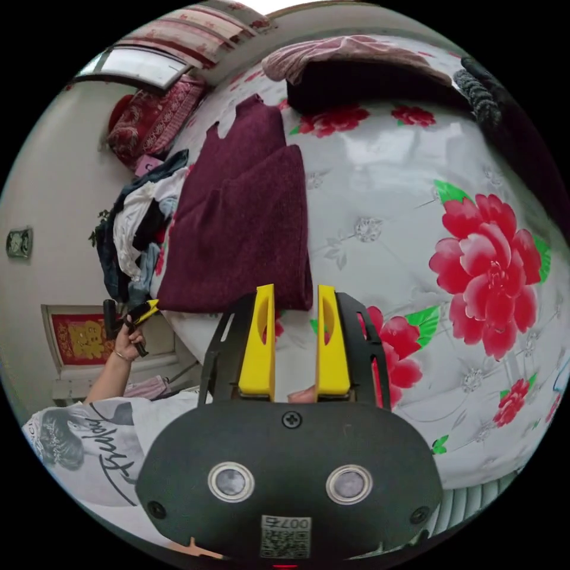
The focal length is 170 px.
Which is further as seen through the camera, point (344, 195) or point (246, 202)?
point (246, 202)

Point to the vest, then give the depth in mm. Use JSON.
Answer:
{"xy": [243, 219], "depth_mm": 281}

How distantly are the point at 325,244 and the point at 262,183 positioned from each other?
0.170m

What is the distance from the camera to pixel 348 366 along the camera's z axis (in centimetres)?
6.6

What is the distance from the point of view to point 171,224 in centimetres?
53.1

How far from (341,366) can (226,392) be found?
5.0 cm

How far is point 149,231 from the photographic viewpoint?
52.9 cm

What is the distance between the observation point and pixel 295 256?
221 mm

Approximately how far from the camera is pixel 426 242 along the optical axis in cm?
15.2

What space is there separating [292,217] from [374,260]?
0.131 metres

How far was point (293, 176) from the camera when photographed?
24.1 centimetres

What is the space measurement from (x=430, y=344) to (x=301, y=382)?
182 mm

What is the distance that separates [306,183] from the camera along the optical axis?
0.239 metres

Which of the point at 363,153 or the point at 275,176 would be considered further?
the point at 275,176

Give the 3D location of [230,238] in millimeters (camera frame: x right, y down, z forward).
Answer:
(-104, -97, 296)

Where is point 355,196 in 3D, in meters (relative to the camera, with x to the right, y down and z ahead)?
(0.098, -0.131, 0.199)

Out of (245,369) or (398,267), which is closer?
(245,369)

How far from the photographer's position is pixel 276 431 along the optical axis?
0.041m
